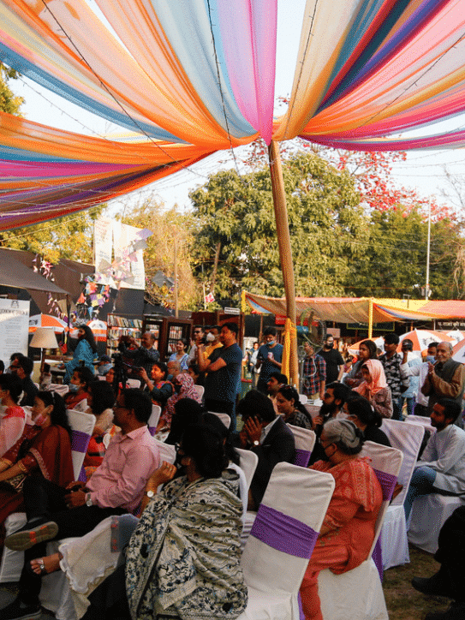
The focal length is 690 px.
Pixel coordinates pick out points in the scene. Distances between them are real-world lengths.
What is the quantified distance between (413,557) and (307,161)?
18059mm

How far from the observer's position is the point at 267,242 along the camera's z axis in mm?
22321

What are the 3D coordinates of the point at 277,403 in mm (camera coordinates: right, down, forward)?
(310, 640, 4677)

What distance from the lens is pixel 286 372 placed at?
673cm

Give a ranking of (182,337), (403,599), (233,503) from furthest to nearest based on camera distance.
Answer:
1. (182,337)
2. (403,599)
3. (233,503)

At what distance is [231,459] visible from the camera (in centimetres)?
296

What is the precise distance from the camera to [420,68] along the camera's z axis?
4.12 meters

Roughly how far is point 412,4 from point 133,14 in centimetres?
142

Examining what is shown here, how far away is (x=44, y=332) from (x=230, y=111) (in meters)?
6.71

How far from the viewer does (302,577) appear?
2838 millimetres

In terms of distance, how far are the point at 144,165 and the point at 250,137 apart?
0.97 meters

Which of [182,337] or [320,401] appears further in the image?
[182,337]

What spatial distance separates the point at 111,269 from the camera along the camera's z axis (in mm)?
12405

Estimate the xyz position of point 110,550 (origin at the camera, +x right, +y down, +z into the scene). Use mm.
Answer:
(-553, 1093, 3135)

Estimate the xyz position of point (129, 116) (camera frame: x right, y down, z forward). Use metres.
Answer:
(-0.70, -1.33, 4.73)

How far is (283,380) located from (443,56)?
2599mm

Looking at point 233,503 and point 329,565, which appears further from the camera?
point 329,565

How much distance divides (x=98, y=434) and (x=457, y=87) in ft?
11.5

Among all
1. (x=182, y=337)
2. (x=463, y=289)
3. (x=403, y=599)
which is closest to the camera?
(x=403, y=599)

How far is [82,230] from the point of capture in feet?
77.0

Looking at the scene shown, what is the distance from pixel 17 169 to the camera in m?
5.57

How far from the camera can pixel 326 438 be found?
11.1 feet

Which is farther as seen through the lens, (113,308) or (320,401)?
(113,308)
